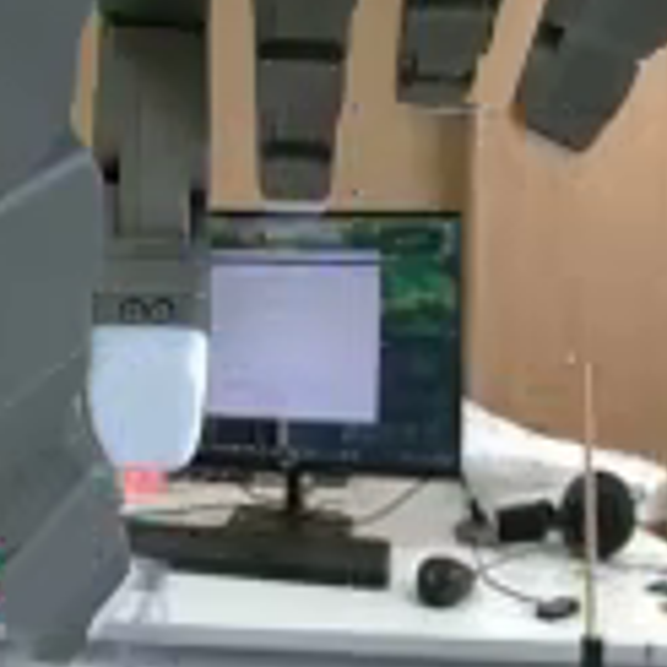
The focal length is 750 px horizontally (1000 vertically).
Input: What's the camera depth reading for pixel (x=273, y=507), in m? Round it. Digits only.
Output: 1.3
Input: In this picture, how far from the camera is pixel (x=181, y=642), in m? Round it. Digits only.
Output: 0.8
Input: I need to know: is pixel (x=474, y=615) over 1.5m from the camera?
Output: No.
Input: How far away does pixel (x=485, y=479) sit from the point where this was shot, in m? Round it. Digits only.
Output: 1.2
Input: Tell me how far into the scene pixel (x=593, y=295) sits, measured from the camera. (Unit: m) Round it. Digits only.
Output: 2.7
